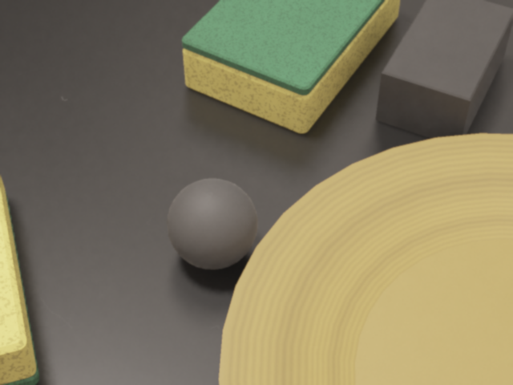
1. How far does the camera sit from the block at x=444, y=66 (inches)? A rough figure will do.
About 18 in
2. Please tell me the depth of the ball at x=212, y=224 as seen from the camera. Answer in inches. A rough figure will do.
About 15 in
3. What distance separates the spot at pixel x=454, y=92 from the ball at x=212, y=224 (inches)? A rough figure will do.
About 5 in
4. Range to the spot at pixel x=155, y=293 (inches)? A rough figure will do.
About 16 in
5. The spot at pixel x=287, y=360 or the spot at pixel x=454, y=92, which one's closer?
The spot at pixel x=287, y=360
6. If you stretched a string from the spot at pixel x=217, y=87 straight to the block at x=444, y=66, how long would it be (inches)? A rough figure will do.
About 5 in
